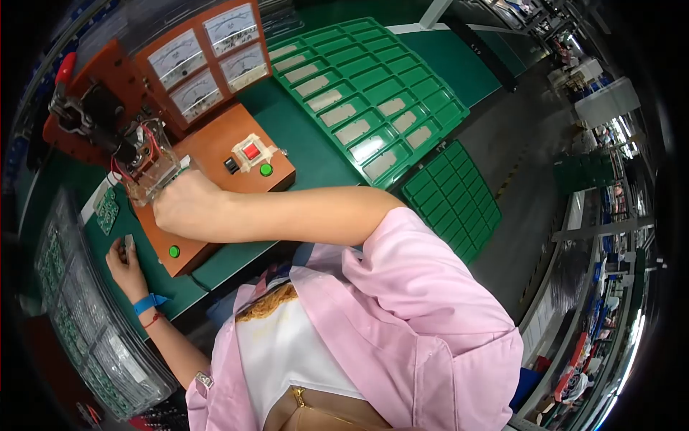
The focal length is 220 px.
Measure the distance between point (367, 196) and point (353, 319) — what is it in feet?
0.465

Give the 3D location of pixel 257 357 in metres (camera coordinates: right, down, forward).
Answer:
(-0.082, 0.151, 0.178)

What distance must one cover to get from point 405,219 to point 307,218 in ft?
0.365

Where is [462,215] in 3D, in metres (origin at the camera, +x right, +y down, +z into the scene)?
(0.472, 0.019, 0.728)

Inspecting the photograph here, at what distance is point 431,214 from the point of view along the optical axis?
69.7cm

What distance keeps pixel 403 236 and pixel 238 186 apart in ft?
0.711

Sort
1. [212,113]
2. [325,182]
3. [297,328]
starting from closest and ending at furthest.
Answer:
1. [297,328]
2. [212,113]
3. [325,182]

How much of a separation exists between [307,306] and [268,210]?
0.353ft

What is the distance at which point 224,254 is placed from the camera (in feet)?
1.040

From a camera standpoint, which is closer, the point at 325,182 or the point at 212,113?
the point at 212,113

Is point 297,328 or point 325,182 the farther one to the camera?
point 325,182

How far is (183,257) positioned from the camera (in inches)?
9.59

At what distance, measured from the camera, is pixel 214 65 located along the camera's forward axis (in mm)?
201

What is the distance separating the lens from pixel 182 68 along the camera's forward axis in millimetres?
169

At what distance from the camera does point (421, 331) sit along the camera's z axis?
150mm

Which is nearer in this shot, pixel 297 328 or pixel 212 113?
pixel 297 328

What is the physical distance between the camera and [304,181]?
37.1cm

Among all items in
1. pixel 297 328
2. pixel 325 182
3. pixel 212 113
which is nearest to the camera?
pixel 297 328

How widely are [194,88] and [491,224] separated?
1.016 meters

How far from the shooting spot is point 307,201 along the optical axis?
23.1 centimetres

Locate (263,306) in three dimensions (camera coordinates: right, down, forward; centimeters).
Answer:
(-8.9, 11.5, 23.7)

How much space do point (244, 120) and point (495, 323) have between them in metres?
0.380

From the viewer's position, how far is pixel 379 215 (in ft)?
0.849
